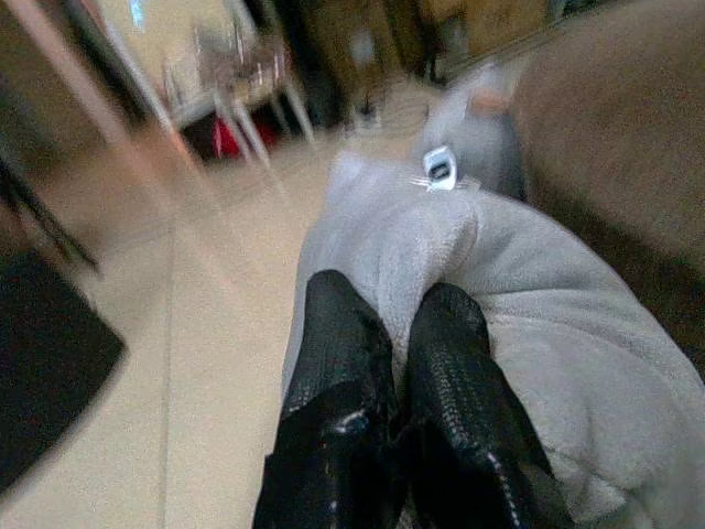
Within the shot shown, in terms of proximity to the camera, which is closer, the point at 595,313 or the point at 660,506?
the point at 660,506

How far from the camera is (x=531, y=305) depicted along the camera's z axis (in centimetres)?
10.4

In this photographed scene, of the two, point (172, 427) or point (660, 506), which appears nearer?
point (660, 506)

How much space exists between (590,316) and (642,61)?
0.25 metres

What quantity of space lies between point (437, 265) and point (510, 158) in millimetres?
352

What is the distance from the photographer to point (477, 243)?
101 millimetres

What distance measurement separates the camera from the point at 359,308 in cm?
7.4

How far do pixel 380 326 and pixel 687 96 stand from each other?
251mm

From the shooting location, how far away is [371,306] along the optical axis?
0.08 m

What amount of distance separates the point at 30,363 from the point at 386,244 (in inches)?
39.81

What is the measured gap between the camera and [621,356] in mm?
97

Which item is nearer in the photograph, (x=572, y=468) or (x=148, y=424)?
(x=572, y=468)

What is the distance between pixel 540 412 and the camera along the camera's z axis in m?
0.07

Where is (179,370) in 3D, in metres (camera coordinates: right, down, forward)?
(-0.362, 0.225, 0.921)

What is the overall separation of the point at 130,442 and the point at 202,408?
15.2 cm

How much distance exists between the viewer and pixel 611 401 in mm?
83

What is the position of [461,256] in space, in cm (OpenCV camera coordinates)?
(2.3, -0.1, 9.6)

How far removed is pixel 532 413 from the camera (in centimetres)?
7.2

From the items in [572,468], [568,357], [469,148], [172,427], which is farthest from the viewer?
[172,427]

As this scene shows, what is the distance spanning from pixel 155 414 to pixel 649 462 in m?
0.93

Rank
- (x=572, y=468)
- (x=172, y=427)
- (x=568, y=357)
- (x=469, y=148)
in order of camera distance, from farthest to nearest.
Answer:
1. (x=172, y=427)
2. (x=469, y=148)
3. (x=568, y=357)
4. (x=572, y=468)

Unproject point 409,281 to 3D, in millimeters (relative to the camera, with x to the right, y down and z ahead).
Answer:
(10, 4, 81)

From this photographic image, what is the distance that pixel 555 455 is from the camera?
0.07 meters
